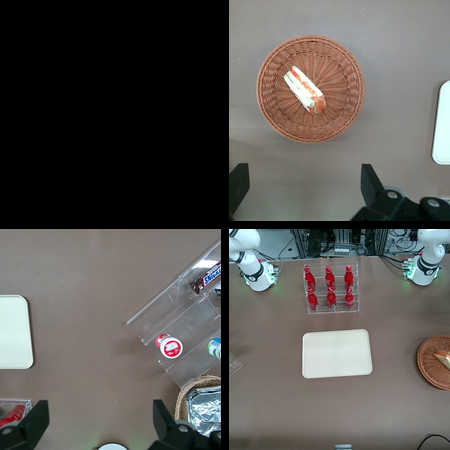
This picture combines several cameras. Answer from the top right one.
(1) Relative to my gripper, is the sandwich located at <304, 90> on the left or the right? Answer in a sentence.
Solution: The side of the gripper that the sandwich located at <304, 90> is on is the left.
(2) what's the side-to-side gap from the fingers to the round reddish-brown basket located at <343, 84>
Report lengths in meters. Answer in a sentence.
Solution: Taken left-right from the claw, the round reddish-brown basket located at <343, 84> is located 0.081 m to the right.
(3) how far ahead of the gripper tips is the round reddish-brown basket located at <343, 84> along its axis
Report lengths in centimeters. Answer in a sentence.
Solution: To be level with the round reddish-brown basket located at <343, 84>, the gripper must still advance 40.4 cm.
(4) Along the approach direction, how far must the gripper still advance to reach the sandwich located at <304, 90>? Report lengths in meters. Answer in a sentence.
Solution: The axial distance from the jaws to the sandwich located at <304, 90> is 0.314 m.
